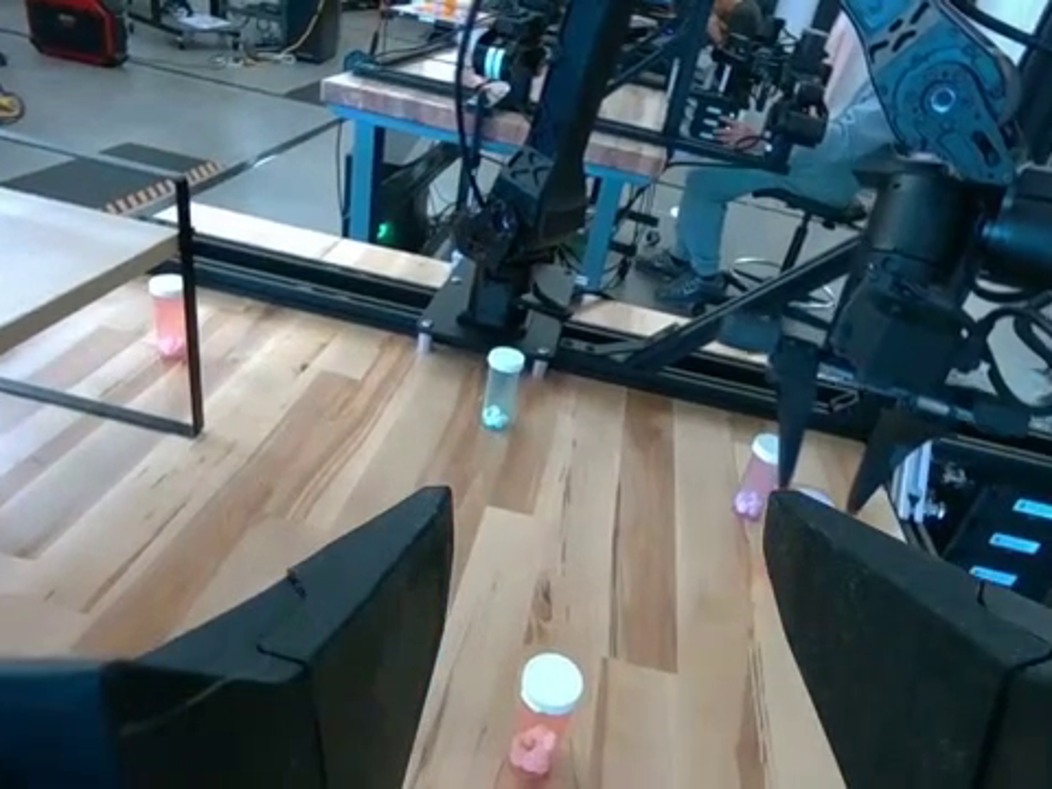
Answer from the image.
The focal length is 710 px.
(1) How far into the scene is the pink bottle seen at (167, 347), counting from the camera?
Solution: Its depth is about 55.3 cm.
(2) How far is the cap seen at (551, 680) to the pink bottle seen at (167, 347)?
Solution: It's about 42.4 cm.
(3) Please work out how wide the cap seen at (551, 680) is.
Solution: About 2.5 cm.
